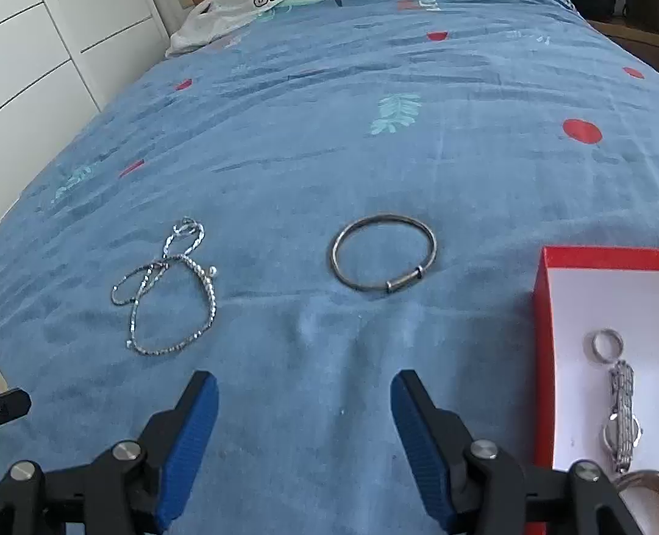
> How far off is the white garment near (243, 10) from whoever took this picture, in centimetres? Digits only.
105.0
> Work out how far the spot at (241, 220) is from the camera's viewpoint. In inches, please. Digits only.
11.9
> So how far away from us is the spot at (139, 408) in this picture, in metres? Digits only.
0.205
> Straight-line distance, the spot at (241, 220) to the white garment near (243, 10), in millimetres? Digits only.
1156
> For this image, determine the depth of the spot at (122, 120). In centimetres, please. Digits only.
68.5
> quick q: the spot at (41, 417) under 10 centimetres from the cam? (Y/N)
N
